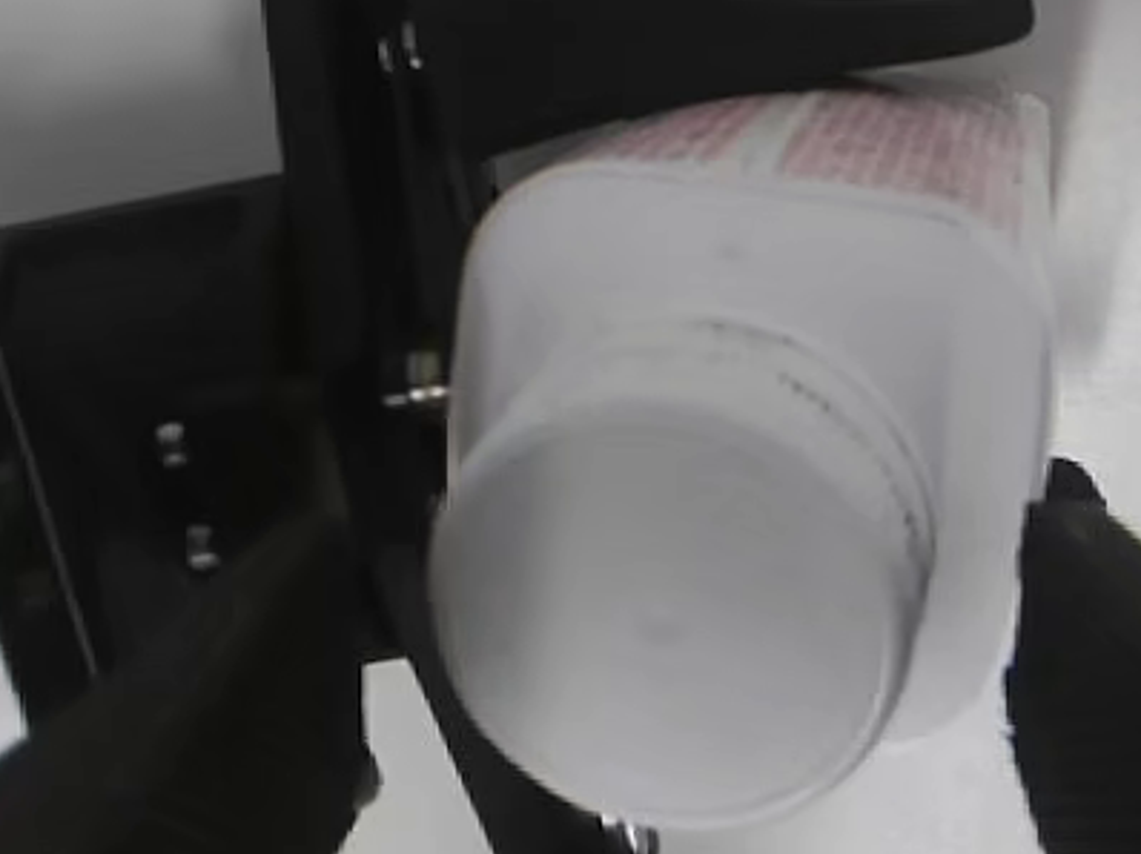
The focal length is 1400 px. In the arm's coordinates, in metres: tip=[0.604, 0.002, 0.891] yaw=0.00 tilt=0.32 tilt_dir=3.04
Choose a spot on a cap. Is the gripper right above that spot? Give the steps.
Cap: pixel (683, 603)
Where the gripper would land: (689, 613)
Gap right in the image ≈ 0.003 m
Gap up in the image ≈ 0.010 m
Image right, in the arm's axes = (cos(yaw), sin(yaw)) = (cos(0.00), sin(0.00)) = (1.000, 0.000)
Image up, in the arm's axes = (-sin(yaw), cos(yaw)) = (0.000, 1.000)
Move = gap right × image right + gap up × image up = 0.003 × (1.000, 0.000) + 0.010 × (0.000, 1.000) = (0.003, 0.010) m
Goal = tip + move = (0.604, 0.002) + (0.003, 0.010) = (0.607, 0.012) m
Length of the move = √(0.003² + 0.010²) = 0.010 m
Lined up (within 0.02 m)? 0.010 < 0.02, so yes
